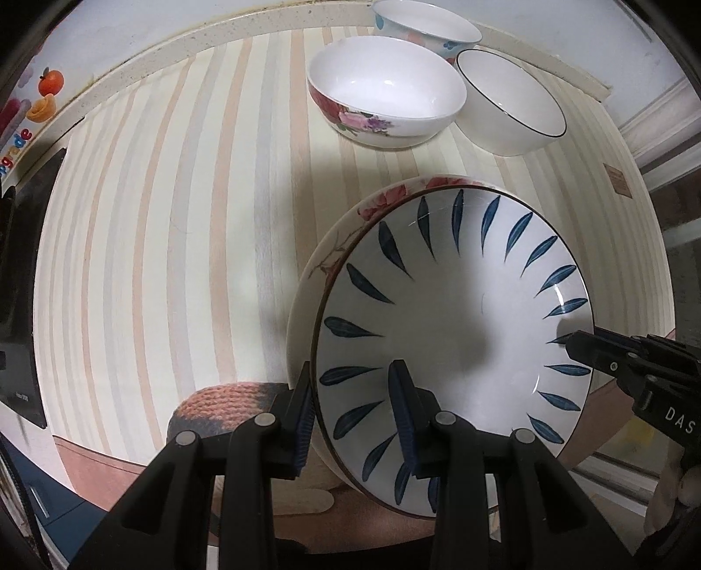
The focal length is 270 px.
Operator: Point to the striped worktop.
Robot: (153,245)
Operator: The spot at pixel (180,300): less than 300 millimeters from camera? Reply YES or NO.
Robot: YES
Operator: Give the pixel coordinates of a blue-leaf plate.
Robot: (451,315)
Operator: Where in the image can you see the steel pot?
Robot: I can't answer that: there isn't a steel pot in the photo.
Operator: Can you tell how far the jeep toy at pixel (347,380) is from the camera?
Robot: I can't find the jeep toy in this picture.
